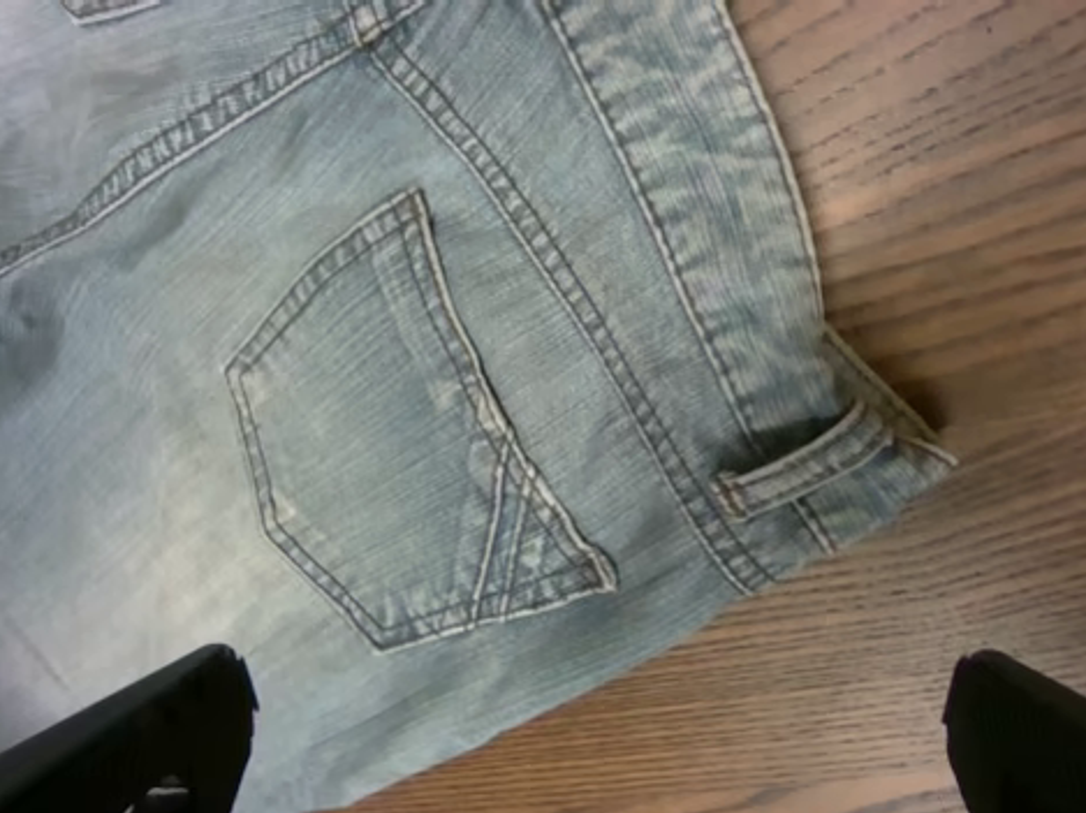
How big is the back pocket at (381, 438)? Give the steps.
Actual span: about 13.3 cm
Edges: (299, 277), (476, 624)
Apparent span = sqrt((476 - 299)^2 + (624 - 277)^2) = 390 px
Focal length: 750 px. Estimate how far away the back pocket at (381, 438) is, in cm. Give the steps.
Distance from the camera = focal length * actual span / apparent span = 750 * 13.3 / 390 = 25.6 cm
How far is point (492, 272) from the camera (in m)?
0.231
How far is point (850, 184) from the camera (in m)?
0.192
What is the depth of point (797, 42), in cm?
18.9
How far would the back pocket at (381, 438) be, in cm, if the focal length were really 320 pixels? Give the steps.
Distance from the camera = focal length * actual span / apparent span = 320 * 13.3 / 390 = 10.9 cm
